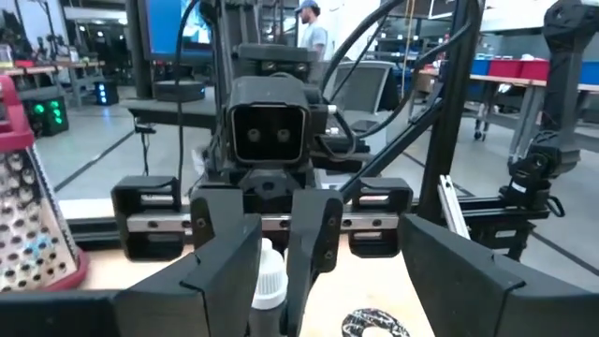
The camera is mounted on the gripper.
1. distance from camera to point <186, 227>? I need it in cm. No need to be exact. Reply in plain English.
The camera sees point <186, 227> at a depth of 19 cm.
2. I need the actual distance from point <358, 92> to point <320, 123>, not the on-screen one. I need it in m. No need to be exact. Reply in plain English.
The real-world distance between point <358, 92> and point <320, 123> is approximately 1.62 m.
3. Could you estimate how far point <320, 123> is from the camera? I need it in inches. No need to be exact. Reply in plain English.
Relative to the camera, point <320, 123> sits at a depth of 8 in.
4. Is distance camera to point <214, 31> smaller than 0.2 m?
No
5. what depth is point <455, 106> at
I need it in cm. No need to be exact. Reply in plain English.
Point <455, 106> sits 49 cm from the camera.
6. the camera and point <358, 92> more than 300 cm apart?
No
